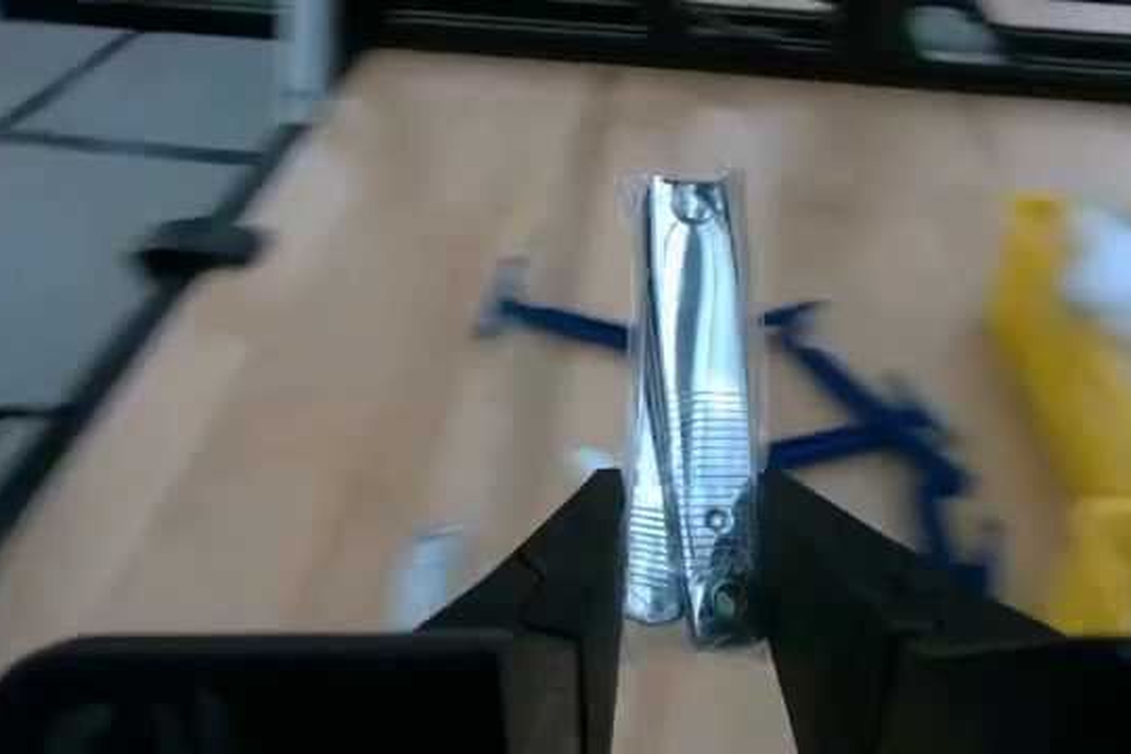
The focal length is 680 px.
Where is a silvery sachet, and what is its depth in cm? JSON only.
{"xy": [690, 398], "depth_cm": 9.8}
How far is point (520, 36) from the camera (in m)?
0.466
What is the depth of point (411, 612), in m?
0.209
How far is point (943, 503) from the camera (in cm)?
24.5
